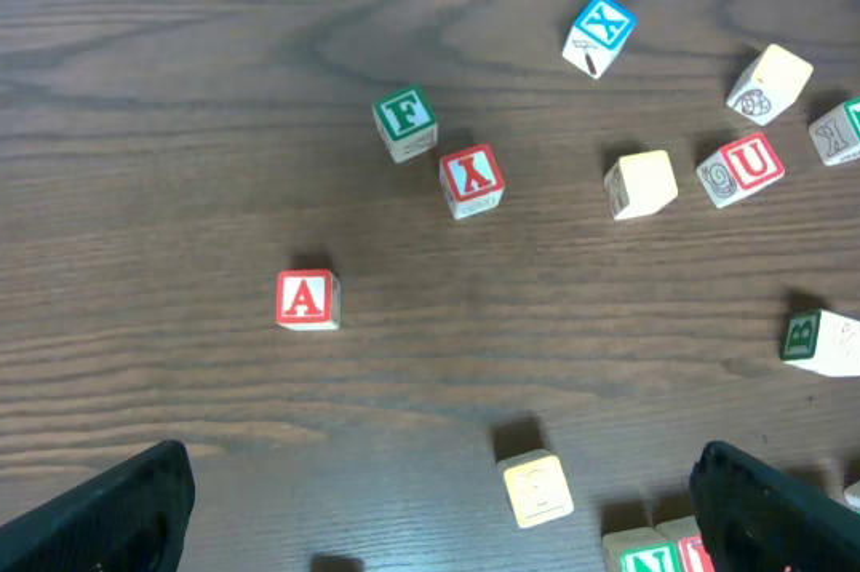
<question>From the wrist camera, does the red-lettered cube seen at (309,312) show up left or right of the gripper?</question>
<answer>Left</answer>
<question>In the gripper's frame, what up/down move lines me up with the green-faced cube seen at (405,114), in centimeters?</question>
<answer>Up 3.0cm</answer>
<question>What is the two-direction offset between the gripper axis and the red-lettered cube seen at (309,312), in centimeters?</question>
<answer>Left 7.1cm / down 6.5cm</answer>
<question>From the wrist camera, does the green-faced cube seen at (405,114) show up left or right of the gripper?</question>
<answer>Left</answer>
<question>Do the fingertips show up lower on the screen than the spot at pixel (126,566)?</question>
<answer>No</answer>
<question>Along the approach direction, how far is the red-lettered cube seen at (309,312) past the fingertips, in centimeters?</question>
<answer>18.0cm</answer>
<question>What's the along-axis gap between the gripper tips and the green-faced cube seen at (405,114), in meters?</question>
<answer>0.252m</answer>
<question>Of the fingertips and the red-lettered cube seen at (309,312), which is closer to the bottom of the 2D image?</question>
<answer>The fingertips</answer>
